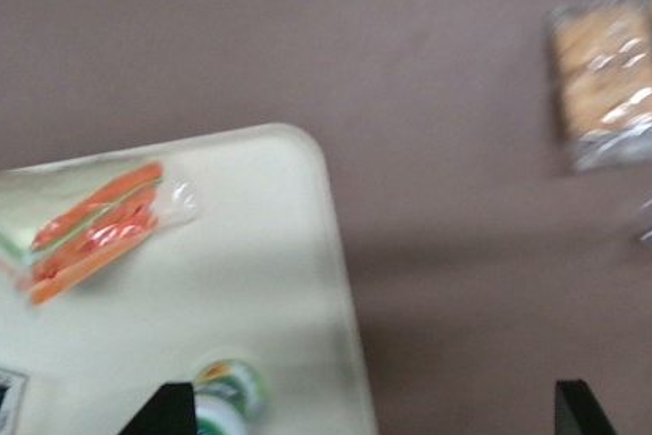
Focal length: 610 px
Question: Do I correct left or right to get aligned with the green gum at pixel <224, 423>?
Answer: left

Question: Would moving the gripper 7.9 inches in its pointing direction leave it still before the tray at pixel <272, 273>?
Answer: yes

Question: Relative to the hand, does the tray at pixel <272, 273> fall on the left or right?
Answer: left

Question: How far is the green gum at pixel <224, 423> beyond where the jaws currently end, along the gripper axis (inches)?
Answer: approx. 7.5 inches

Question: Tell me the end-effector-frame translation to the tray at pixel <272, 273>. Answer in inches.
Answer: left: 3.9 inches, down: 2.1 inches, forward: 11.1 inches

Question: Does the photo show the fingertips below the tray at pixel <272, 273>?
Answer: yes

